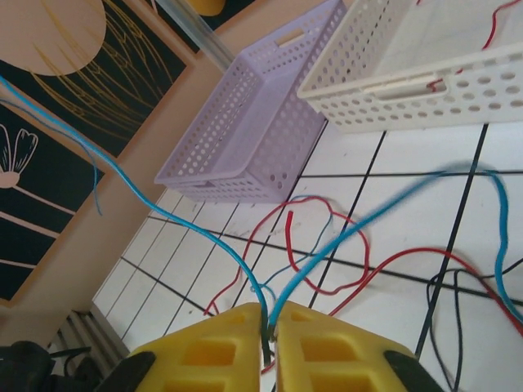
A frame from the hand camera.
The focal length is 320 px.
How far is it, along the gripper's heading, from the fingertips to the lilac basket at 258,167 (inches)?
11.0in.
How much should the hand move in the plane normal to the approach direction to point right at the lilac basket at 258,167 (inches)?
0.2in left, 2.3in down.
